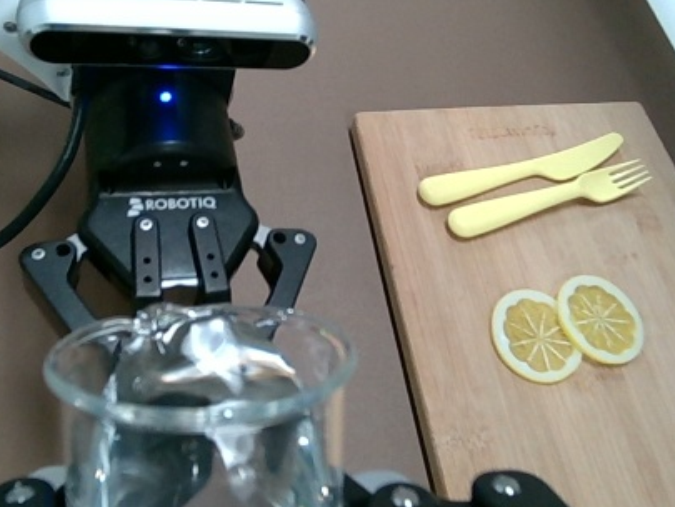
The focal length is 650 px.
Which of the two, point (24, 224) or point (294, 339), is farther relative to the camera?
point (24, 224)

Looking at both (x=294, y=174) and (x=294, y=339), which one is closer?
(x=294, y=339)

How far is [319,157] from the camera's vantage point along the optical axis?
0.473 meters

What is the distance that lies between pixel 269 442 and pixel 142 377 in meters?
0.037

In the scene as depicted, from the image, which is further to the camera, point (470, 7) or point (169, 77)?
point (470, 7)

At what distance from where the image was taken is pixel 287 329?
156 millimetres

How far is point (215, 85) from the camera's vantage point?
260mm

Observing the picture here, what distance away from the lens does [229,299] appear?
0.233m

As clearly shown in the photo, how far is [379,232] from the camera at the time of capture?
17.35 inches

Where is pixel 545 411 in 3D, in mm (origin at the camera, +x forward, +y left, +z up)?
(400, -121, -92)

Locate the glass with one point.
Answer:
(195, 451)

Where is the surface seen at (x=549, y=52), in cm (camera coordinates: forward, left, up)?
(56.8, -18.3, 17.5)

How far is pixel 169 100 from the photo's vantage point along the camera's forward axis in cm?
24.1

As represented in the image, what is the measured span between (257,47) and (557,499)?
0.173m

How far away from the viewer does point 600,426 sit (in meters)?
0.403

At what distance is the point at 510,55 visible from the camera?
1.828 feet

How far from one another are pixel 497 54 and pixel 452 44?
0.040 meters

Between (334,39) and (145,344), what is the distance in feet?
1.413
